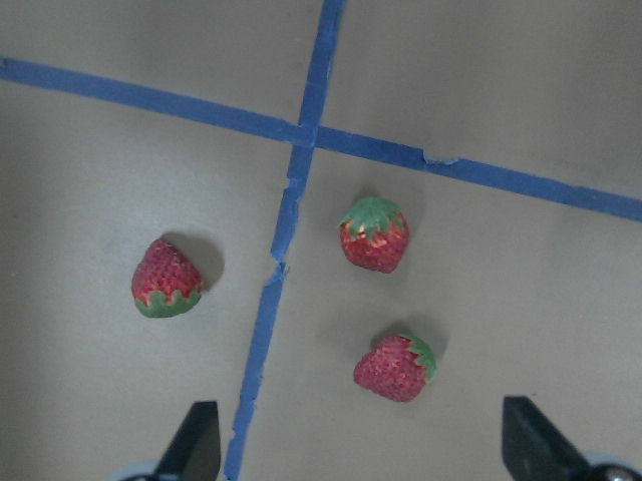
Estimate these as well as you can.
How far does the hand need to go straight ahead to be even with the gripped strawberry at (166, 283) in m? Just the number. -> 0.048
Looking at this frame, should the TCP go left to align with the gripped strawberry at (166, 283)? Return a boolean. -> True
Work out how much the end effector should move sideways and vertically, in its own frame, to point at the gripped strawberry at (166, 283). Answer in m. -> left: 0.082, up: 0.035
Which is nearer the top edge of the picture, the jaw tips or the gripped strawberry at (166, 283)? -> The gripped strawberry at (166, 283)
